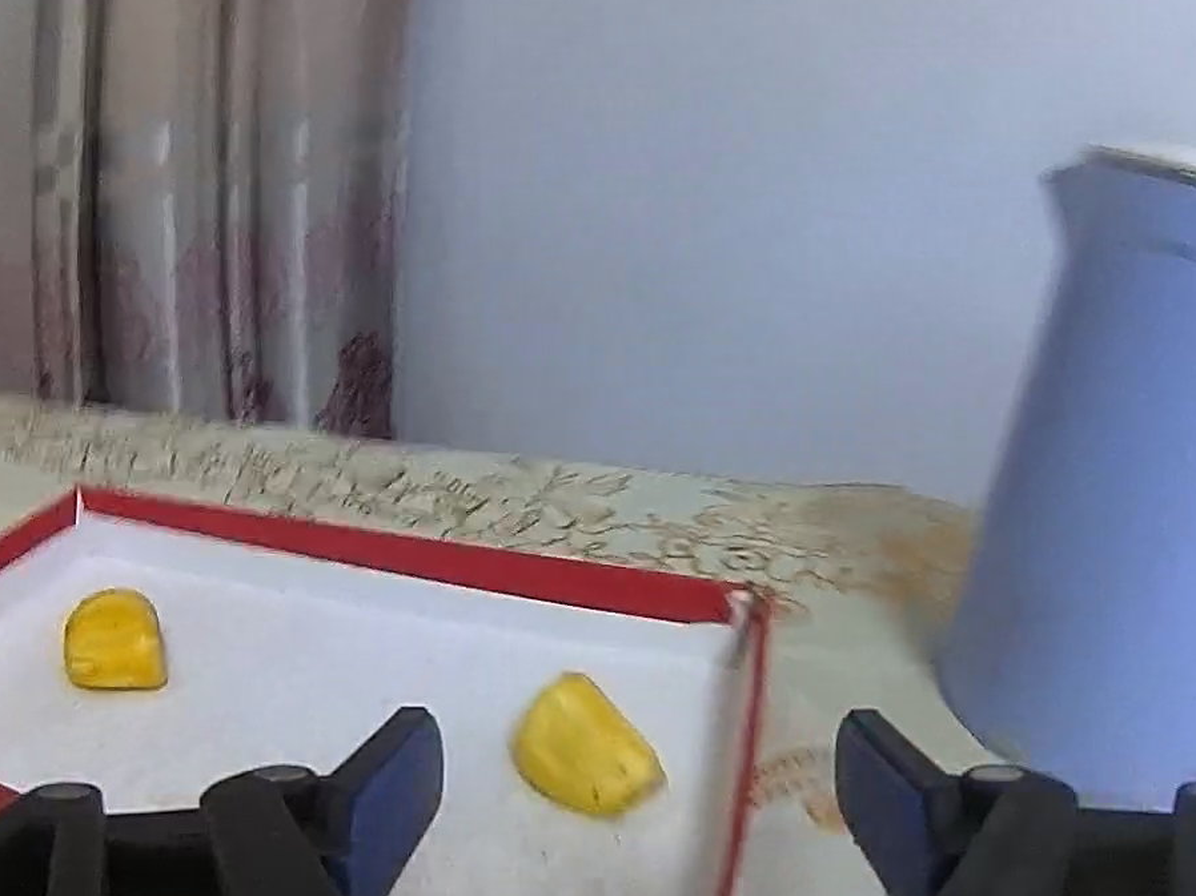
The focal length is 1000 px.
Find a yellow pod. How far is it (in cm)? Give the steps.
Pixel: (576, 744)
Edge pixels: (533, 701), (628, 806)
Size in pixels = √((628 − 533)² + (806 − 701)²) = 142 px
True size ≈ 4.5 cm
Depth = focal length × true size / size in pixels = 1000 × 4.5 / 142 = 31.7 cm
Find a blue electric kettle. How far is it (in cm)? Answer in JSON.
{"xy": [1146, 606], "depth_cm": 31.0}
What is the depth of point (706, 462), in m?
1.165
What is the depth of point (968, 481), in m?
1.003
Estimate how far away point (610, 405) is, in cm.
120.6
